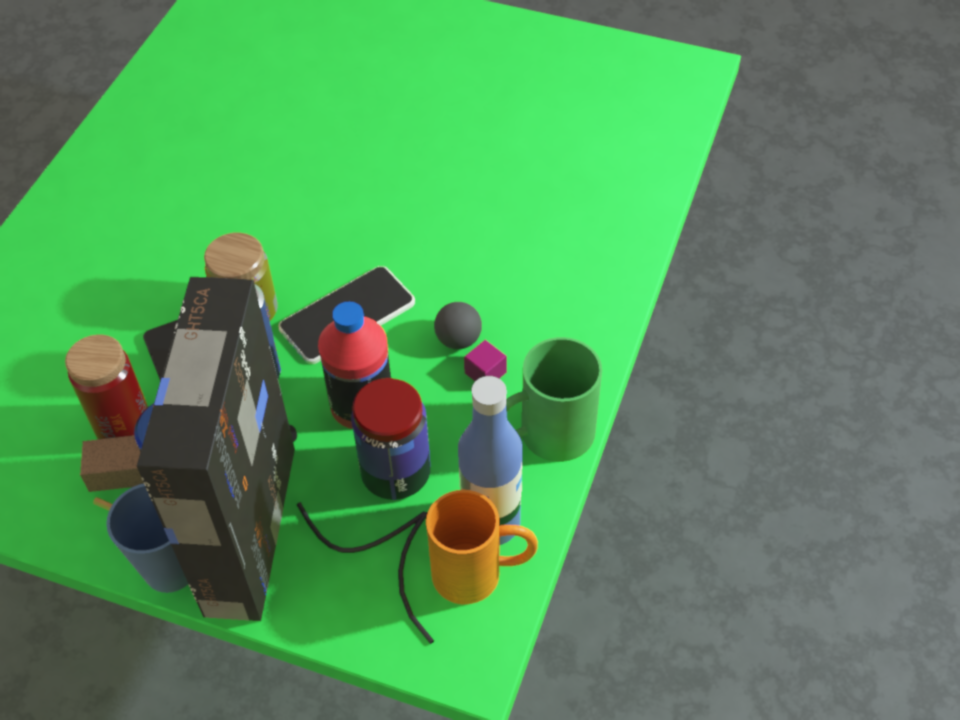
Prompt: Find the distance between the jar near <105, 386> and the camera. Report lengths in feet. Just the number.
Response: 4.1

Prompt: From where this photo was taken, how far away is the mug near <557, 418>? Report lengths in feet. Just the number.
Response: 4.2

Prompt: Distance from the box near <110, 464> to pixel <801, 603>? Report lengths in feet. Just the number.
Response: 3.7

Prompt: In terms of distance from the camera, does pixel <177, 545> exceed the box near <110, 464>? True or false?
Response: false

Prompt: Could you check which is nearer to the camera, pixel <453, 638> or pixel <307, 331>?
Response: pixel <453, 638>

